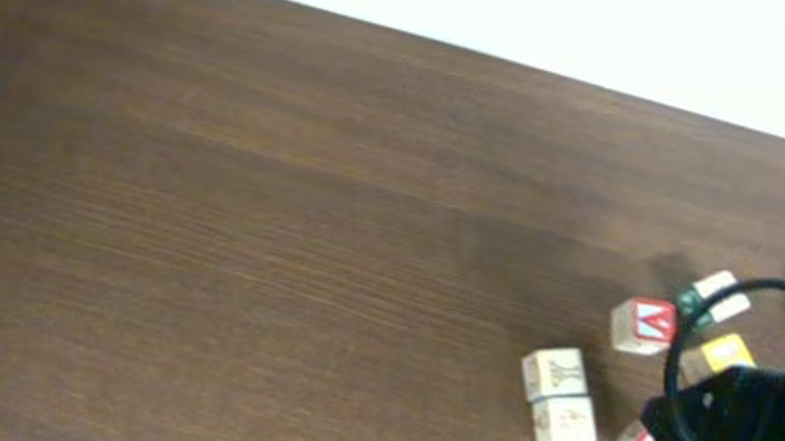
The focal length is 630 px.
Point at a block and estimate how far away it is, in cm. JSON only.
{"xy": [643, 317], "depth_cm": 42.6}
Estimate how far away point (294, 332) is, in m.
0.435
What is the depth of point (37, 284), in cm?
43.0
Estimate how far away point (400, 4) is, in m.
0.498
